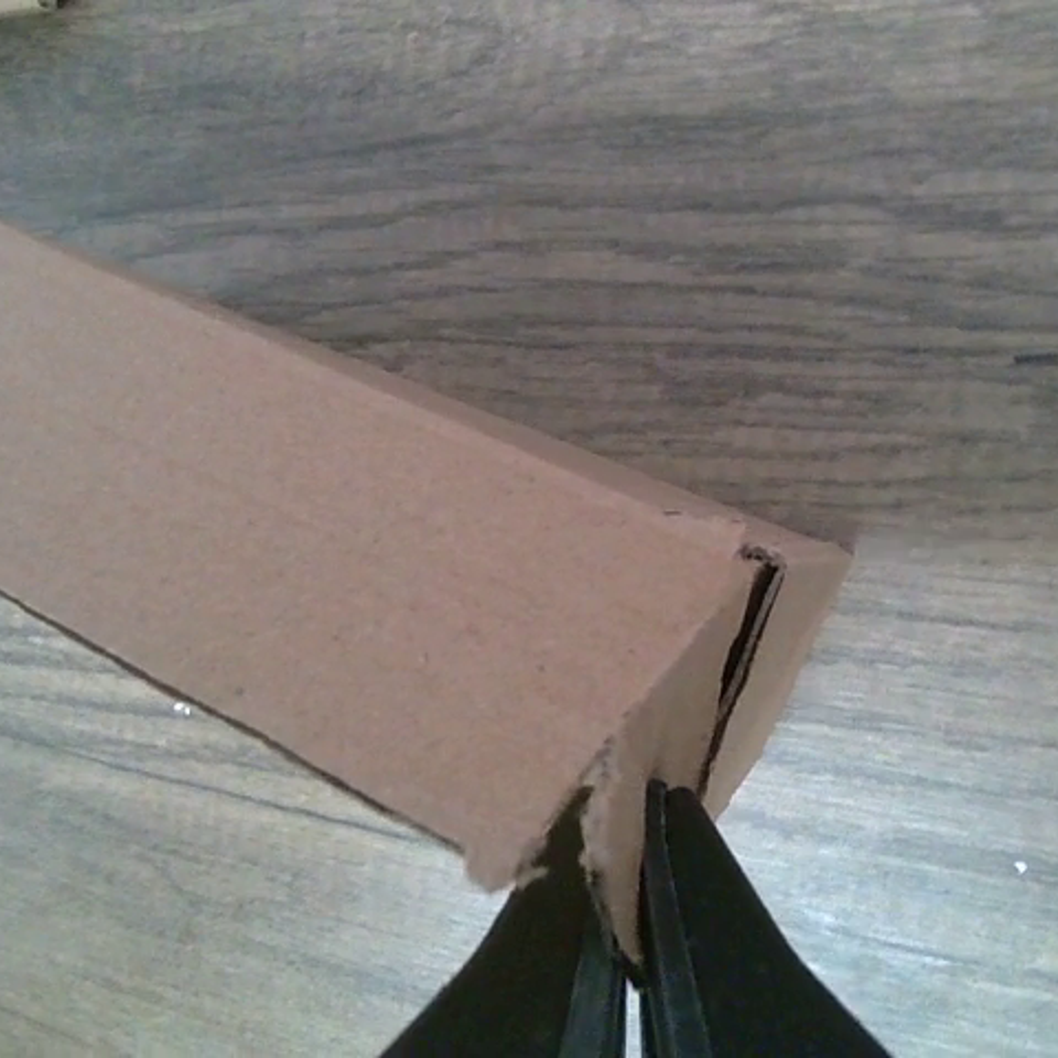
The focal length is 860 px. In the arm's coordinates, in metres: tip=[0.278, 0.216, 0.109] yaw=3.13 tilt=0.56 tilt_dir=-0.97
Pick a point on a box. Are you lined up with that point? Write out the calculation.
Box: pixel (481, 622)
Where the gripper would land: (780, 694)
Gap right in the image ~ -0.012 m
Gap up in the image ~ 0.025 m
Image right, in the arm's axes = (cos(yaw), sin(yaw)) = (cos(3.13), sin(3.13)) = (-1.000, 0.012)
Image up, in the arm's axes = (-sin(yaw), cos(yaw)) = (-0.012, -1.000)
Move = gap right * image right + gap up * image up = -0.012 * (-1.000, 0.012) + 0.025 * (-0.012, -1.000) = (0.012, -0.025) m
Goal = tip + move = (0.278, 0.216) + (0.012, -0.025) = (0.290, 0.191) m
Length of the move = sqrt(0.012**2 + (-0.025)**2) = 0.028 m
Lined up (within 0.02 m)? 0.028 >= 0.02, so no
